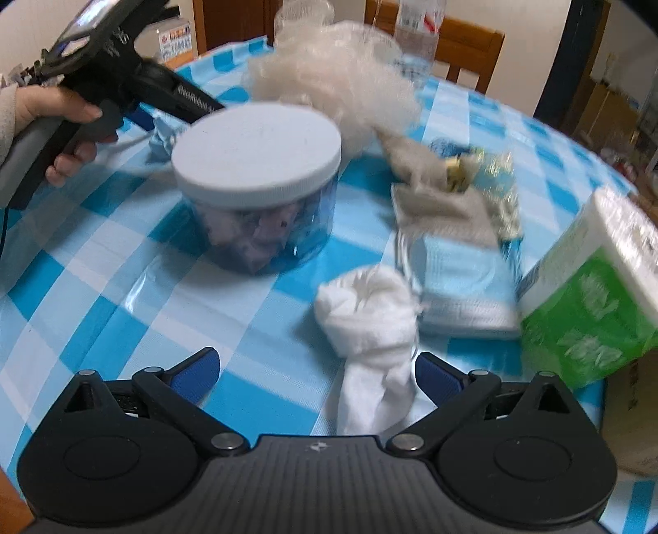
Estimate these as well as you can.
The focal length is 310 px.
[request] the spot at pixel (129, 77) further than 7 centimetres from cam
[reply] yes
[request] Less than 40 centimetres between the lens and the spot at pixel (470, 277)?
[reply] yes
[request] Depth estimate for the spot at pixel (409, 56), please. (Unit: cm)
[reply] 35 centimetres
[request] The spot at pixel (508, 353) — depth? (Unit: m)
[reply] 0.17 metres
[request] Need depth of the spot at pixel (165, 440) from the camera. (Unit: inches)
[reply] 2 inches
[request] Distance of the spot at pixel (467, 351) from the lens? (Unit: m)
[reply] 0.17 metres
